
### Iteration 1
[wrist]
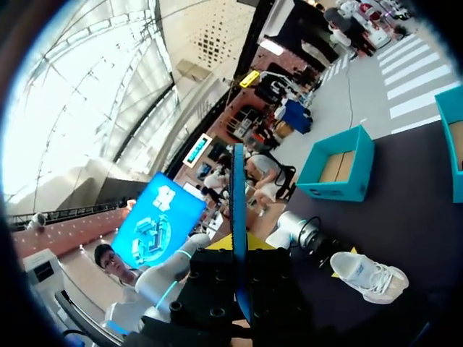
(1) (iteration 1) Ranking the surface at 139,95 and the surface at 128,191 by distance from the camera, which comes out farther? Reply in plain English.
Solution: I'd go with the surface at 128,191.
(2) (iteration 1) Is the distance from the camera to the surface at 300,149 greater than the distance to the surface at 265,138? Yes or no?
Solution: no

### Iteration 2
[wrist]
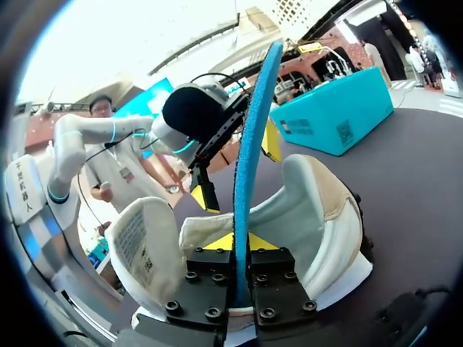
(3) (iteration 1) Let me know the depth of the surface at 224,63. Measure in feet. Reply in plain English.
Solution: The camera is 16.9 feet from the surface at 224,63.
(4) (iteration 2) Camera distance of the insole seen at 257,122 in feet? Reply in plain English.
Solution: Maybe 0.2 feet.
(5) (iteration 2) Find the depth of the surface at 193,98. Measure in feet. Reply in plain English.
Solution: Approximately 0.6 feet.
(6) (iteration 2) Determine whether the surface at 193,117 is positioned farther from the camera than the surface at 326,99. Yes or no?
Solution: no
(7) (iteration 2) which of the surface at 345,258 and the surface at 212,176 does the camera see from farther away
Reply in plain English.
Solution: The surface at 212,176, by depth.
